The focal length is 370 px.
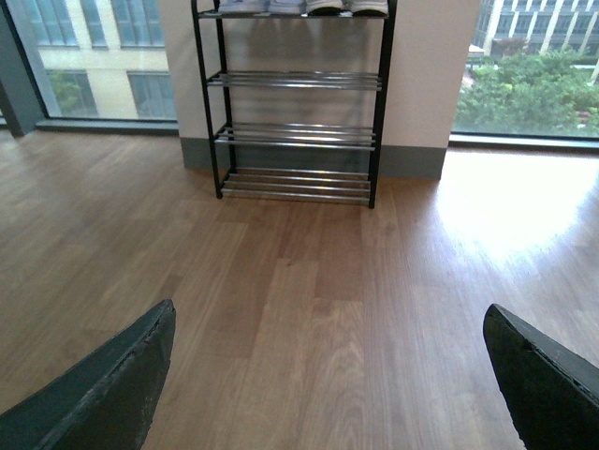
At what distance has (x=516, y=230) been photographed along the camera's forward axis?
1046mm

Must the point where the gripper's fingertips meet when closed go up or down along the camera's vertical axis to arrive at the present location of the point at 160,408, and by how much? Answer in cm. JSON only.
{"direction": "down", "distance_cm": 27.3}

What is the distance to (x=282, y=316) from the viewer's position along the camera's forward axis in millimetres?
776

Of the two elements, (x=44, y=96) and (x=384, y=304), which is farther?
(x=44, y=96)

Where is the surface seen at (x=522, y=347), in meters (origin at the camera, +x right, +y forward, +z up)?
(0.050, 0.083, -0.026)

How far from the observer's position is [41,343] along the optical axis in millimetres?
717

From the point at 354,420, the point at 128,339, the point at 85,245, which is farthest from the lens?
the point at 85,245

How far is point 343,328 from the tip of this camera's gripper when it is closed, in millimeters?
676

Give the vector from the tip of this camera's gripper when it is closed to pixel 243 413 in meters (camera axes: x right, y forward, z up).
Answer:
(-0.099, 0.502, -0.277)

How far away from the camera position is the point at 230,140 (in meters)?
1.27

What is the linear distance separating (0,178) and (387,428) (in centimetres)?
149.4

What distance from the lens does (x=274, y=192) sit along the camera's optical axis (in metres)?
1.20

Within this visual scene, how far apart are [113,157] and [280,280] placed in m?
1.01

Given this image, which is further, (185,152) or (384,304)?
(185,152)

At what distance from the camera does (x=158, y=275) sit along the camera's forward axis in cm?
88.3

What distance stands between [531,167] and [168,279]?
52.75 inches

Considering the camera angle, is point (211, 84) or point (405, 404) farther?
point (211, 84)

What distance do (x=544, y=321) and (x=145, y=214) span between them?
1056mm

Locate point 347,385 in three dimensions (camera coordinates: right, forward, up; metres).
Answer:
(0.083, 0.641, -0.269)

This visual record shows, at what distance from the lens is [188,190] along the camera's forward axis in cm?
123.9

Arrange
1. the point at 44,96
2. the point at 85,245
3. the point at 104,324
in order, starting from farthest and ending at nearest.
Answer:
the point at 44,96
the point at 85,245
the point at 104,324

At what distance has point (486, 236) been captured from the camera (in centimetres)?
102.0

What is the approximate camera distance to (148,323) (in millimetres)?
86

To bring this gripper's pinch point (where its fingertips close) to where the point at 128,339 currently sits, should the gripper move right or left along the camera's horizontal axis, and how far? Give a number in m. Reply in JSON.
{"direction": "left", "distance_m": 0.045}

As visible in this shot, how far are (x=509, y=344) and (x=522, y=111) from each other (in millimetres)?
1699

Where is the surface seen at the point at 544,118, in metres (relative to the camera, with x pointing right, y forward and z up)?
(0.979, 1.479, 0.444)

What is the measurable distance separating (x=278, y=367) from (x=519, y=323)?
63.6 cm
